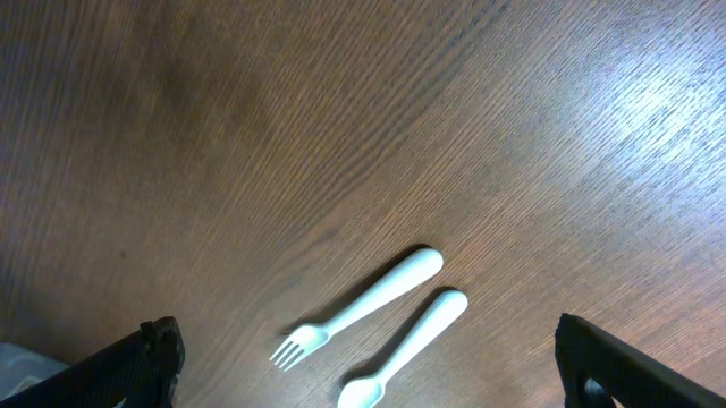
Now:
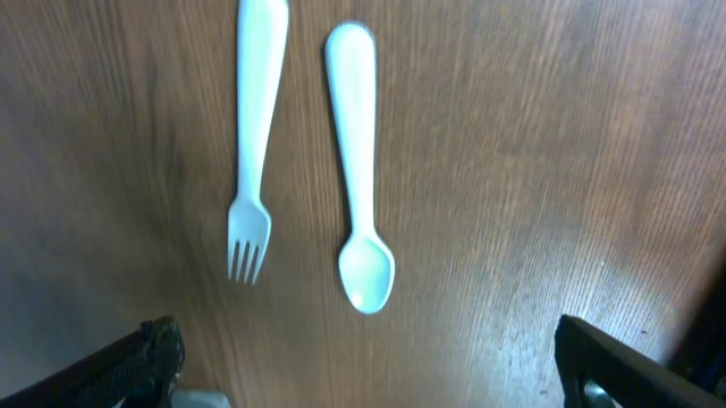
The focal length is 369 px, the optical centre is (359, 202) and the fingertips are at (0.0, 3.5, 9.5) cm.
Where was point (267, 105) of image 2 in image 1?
[386, 298]
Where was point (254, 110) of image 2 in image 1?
[380, 295]
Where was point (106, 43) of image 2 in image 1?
[315, 205]
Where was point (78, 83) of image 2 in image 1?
[271, 207]
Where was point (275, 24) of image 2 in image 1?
[427, 270]
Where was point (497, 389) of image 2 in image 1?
out of view
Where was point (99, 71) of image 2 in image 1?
[293, 212]
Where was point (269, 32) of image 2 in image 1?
[422, 270]
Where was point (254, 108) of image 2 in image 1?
[381, 294]
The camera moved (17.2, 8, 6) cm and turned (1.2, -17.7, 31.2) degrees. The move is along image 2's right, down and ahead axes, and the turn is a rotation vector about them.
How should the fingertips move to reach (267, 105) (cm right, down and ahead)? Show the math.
Match in image 1: (386, 298)
Lens distortion: small
Corrected for the turn = (386, 298) rotated by (-1.2, 17.7, -31.2) degrees = (557, 252)
Shift in x = 557 − 267 = 290 px
Pixels from centre = 557 − 359 = 198 px
Depth = (focal length × move right − pixels from centre × move ahead) ÷ shift = (369 × 17.2 − 198 × 6) ÷ 290 = (6346.8 − 1188) ÷ 290 = 5158.8 ÷ 290 = 17.8 cm
Right of the camera = (x − centre x) × depth ÷ focal length = (267 − 359) × 17.8 ÷ 369 = -4.4 cm
Down from the camera = (y − centre y) × depth ÷ focal length = (105 − 202) × 17.8 ÷ 369 = -4.7 cm
Offset = (right, down, depth) − fingertips = (-4.4, -4.7, 17.8) − (0.0, 3.5, 9.5) = (-4.4, -8.2, 8.3) cm
Is that point where the fingertips would close? no
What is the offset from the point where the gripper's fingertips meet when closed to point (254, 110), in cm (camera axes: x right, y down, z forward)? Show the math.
Match in image 1: (380, 295)
Lens distortion: small
Corrected for the turn = (380, 295) rotated by (-1.2, 17.7, -31.2) degrees = (549, 253)
Shift in x = 549 − 254 = 295 px
Pixels from centre = 549 − 359 = 190 px
Depth = (focal length × move right − pixels from centre × move ahead) ÷ shift = (369 × 17.2 − 190 × 6) ÷ 295 = (6346.8 − 1140) ÷ 295 = 5206.8 ÷ 295 = 17.7 cm
Right of the camera = (x − centre x) × depth ÷ focal length = (254 − 359) × 17.7 ÷ 369 = -5.0 cm
Down from the camera = (y − centre y) × depth ÷ focal length = (110 − 202) × 17.7 ÷ 369 = -4.4 cm
Offset = (right, down, depth) − fingertips = (-5.0, -4.4, 17.7) − (0.0, 3.5, 9.5) = (-5.0, -7.9, 8.2) cm
Is that point where the fingertips would close? no
